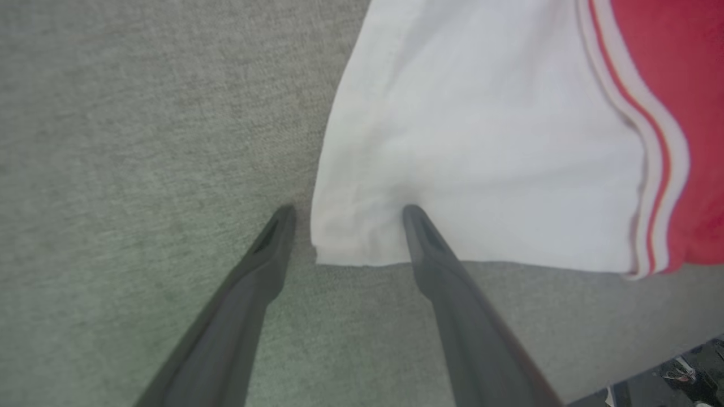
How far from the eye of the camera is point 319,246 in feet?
0.33

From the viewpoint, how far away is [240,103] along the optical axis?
9.2cm

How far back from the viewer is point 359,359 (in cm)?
10.9

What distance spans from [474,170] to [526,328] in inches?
2.91

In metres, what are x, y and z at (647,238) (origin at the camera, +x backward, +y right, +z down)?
(-0.109, 0.120, 0.018)

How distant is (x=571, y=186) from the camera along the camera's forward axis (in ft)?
0.34

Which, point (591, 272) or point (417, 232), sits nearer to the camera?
point (417, 232)

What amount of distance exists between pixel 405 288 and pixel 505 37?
0.10 m

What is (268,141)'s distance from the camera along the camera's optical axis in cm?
9.4

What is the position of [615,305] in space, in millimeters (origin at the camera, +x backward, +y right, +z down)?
(-117, 113, 49)

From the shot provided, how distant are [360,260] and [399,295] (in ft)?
0.07

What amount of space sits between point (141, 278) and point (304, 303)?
5.9cm

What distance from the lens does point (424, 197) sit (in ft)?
0.33

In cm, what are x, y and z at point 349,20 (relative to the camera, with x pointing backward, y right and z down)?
(-9.1, -0.4, -5.8)

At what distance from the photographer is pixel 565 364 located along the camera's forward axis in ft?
0.39

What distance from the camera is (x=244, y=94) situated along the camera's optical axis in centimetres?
9.1

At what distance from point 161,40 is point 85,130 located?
40 millimetres

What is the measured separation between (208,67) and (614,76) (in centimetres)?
14.5

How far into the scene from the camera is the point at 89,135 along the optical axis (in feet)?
0.29
